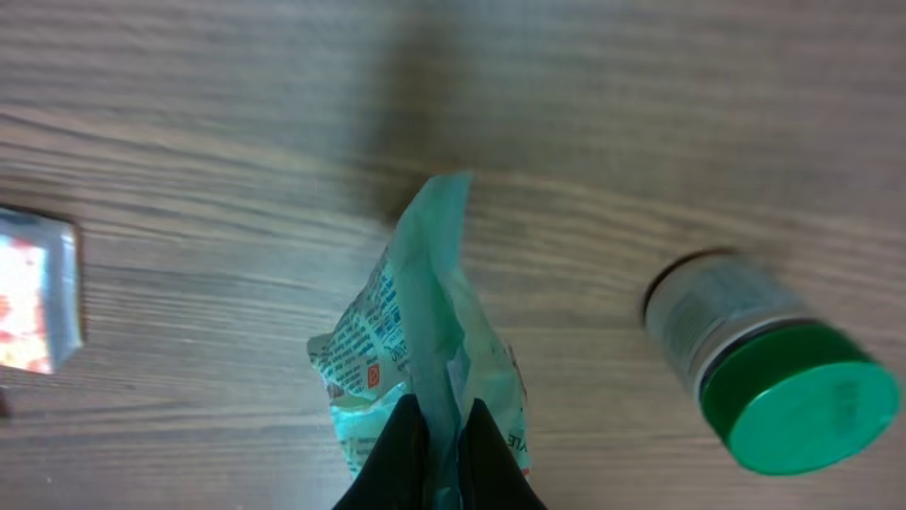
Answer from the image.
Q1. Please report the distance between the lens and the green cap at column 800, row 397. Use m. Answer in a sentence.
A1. The distance from the camera to the green cap at column 800, row 397 is 0.176 m.

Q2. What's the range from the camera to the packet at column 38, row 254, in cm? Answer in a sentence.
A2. The packet at column 38, row 254 lies at roughly 19.2 cm from the camera.

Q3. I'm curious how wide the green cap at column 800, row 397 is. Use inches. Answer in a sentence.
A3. The green cap at column 800, row 397 measures 2.4 in across.

